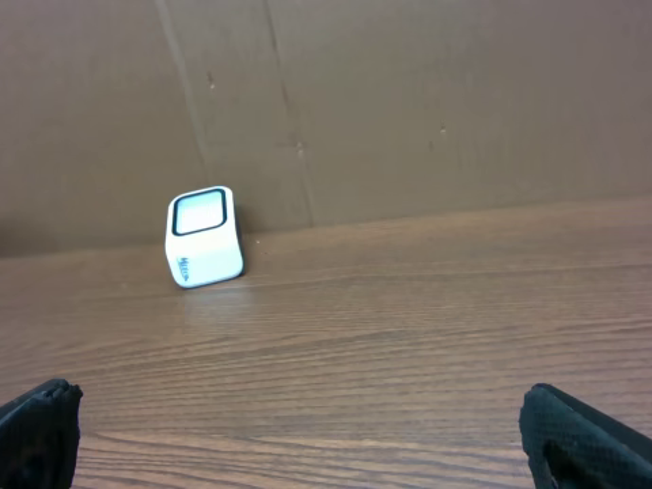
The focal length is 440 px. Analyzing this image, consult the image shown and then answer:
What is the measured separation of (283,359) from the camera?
0.398 m

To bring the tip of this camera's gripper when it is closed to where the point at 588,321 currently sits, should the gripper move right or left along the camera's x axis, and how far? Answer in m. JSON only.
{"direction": "right", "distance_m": 0.221}

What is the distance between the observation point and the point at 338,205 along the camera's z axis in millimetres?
640

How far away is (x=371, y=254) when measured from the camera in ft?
1.789

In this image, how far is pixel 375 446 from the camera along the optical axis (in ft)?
0.982

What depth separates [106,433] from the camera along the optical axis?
351mm

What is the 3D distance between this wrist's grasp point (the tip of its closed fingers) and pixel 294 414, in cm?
26.0

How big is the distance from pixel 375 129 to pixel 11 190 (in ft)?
2.096

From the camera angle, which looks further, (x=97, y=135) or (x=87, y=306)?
(x=97, y=135)

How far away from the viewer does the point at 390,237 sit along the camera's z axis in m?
0.579

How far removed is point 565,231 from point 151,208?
0.592 meters

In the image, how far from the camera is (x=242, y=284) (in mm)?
536

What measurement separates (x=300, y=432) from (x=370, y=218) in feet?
1.227

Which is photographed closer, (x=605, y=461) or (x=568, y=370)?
(x=605, y=461)

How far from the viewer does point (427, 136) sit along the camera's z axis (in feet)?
1.875

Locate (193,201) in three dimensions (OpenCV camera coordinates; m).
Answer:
(-0.179, -0.058, 0.589)

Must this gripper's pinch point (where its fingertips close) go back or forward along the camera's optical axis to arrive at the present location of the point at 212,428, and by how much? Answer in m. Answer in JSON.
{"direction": "forward", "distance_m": 0.242}

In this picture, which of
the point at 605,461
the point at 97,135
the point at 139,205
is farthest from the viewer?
the point at 139,205

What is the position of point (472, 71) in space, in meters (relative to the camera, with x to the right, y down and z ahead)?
(0.173, -0.206, 0.526)

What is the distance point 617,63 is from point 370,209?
13.11 inches

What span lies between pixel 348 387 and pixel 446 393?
2.94 inches

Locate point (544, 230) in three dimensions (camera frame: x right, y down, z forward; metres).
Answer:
(0.254, -0.017, 0.520)

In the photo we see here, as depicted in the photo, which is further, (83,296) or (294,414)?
(83,296)

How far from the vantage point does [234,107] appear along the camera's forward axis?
60.0 cm

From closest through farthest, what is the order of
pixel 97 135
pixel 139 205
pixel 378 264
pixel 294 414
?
pixel 294 414 → pixel 378 264 → pixel 97 135 → pixel 139 205

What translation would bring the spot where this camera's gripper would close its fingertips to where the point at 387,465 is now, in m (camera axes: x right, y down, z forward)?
(0.043, 0.108, 0.190)

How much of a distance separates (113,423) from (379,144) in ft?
1.440
